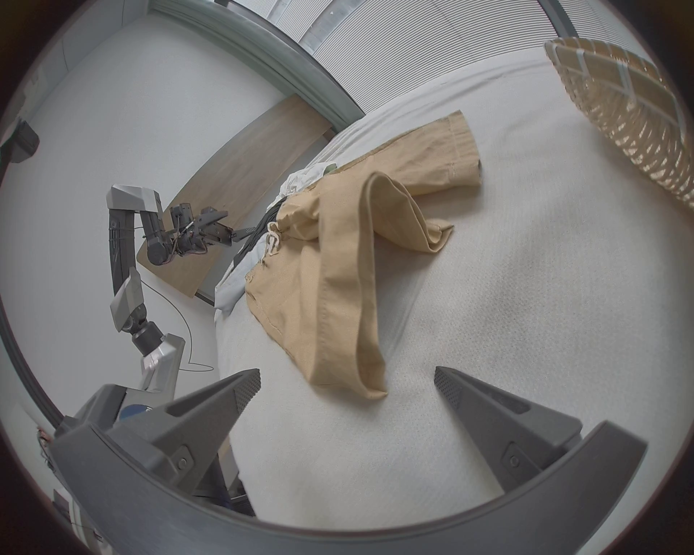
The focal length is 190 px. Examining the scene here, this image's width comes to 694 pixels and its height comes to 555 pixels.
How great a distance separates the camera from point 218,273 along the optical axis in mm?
909

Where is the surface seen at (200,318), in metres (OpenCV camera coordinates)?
(-0.858, 0.235, 0.913)

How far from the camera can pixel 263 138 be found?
946 mm

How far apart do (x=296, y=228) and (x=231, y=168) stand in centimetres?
99.9

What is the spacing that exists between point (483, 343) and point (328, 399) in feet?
0.34

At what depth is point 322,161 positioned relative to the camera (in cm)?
75.8

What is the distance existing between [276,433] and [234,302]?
40.6 cm

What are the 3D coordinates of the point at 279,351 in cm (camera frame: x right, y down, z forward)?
(-7.4, 8.1, 19.4)

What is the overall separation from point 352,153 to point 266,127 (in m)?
0.92

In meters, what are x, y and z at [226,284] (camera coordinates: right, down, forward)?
(-0.365, 0.020, 0.513)

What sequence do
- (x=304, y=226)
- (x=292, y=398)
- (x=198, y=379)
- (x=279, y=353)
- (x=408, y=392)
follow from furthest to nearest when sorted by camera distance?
(x=198, y=379), (x=304, y=226), (x=279, y=353), (x=292, y=398), (x=408, y=392)

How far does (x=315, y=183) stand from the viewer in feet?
1.61

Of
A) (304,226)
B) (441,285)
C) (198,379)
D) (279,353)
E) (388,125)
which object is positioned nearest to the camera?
(441,285)

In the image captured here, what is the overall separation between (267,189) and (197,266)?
58.8 centimetres

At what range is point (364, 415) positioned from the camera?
9.4 cm

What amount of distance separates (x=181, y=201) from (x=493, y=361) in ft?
4.10

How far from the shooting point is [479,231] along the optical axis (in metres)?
0.11

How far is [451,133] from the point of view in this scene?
18.3 cm

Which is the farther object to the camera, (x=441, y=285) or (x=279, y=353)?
(x=279, y=353)

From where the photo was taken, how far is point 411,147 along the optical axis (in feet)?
0.79

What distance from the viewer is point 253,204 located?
971 millimetres

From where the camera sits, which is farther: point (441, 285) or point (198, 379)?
point (198, 379)

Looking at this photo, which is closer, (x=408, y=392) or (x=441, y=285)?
(x=408, y=392)
